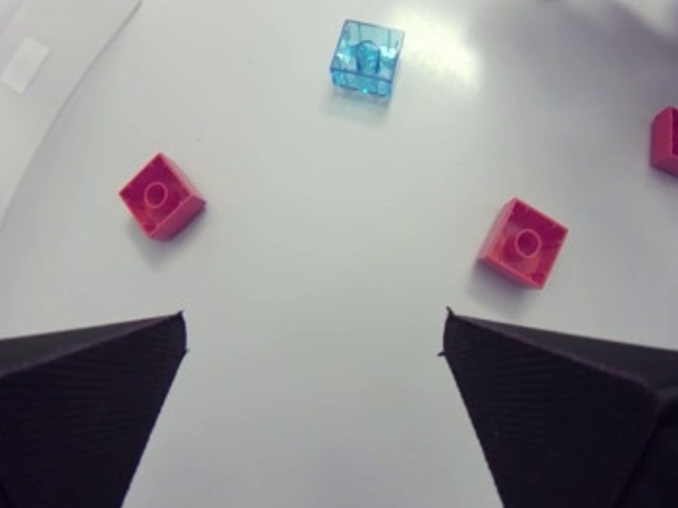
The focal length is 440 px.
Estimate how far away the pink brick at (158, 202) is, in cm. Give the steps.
True span ≈ 3.5 cm
Endpoints: (136, 225), (184, 177)
Span in pixels = sqrt((184 - 136)^2 + (225 - 177)^2) = 68 px
Distance = focal length * true span / span in pixels = 440 * 3.5 / 68 = 22.6 cm
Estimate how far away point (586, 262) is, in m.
0.196
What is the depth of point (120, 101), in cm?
24.7
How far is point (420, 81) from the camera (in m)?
0.224
